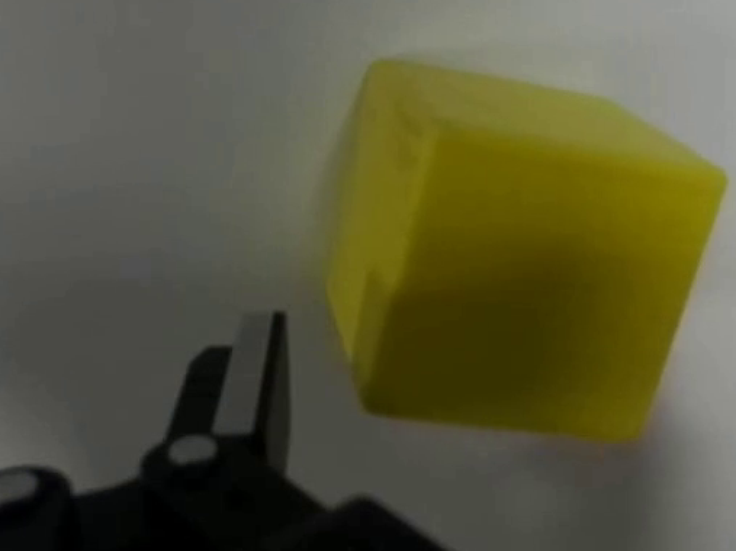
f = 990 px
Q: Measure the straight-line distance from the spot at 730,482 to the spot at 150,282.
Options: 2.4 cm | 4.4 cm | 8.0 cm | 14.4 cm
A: 14.4 cm
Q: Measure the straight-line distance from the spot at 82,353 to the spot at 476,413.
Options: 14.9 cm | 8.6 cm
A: 8.6 cm
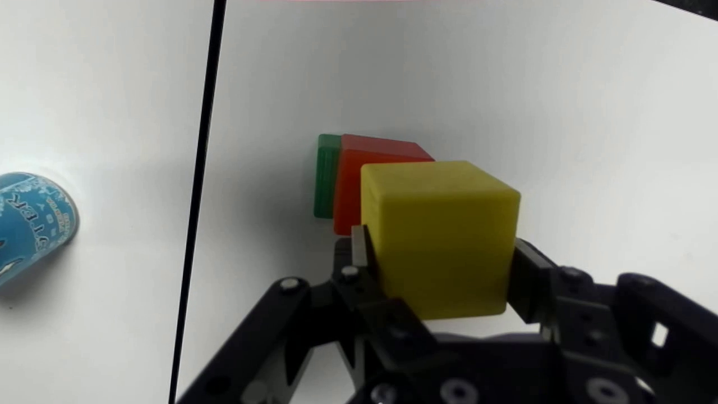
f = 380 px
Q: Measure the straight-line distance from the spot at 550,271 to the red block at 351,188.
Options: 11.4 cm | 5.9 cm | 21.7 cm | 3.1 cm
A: 11.4 cm
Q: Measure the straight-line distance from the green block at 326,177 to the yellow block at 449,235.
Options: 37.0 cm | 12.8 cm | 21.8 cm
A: 12.8 cm
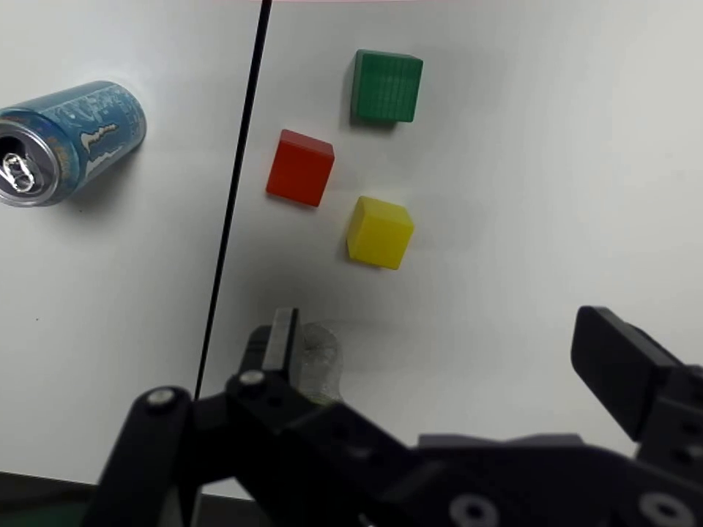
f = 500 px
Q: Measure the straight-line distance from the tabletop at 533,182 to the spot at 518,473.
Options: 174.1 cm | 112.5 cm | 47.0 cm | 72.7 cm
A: 47.0 cm
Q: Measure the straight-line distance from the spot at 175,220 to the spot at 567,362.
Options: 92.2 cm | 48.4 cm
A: 48.4 cm
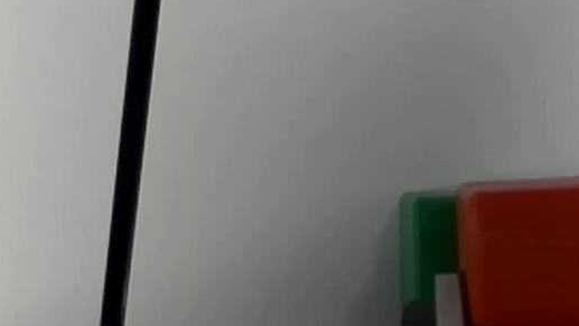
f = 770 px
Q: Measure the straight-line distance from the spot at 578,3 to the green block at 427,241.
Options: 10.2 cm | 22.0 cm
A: 10.2 cm
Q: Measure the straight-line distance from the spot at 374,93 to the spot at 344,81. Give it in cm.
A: 1.0 cm
